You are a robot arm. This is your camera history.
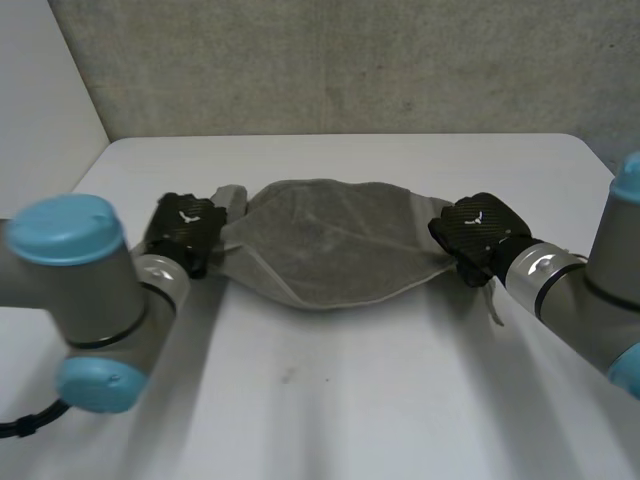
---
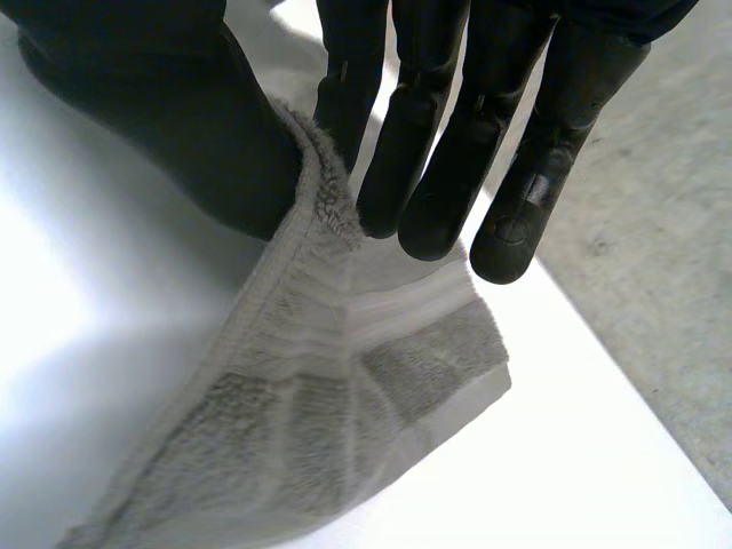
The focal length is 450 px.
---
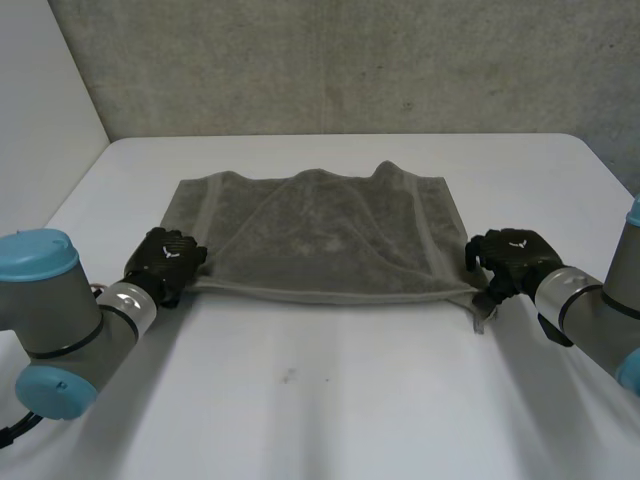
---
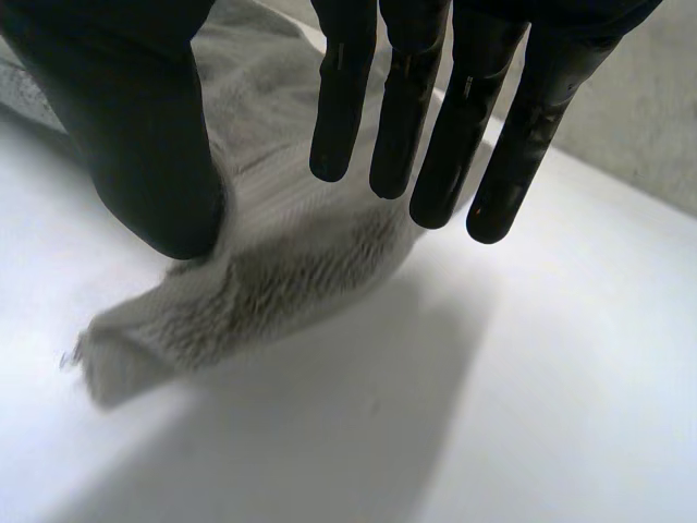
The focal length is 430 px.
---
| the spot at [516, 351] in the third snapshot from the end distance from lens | 19.2 in |
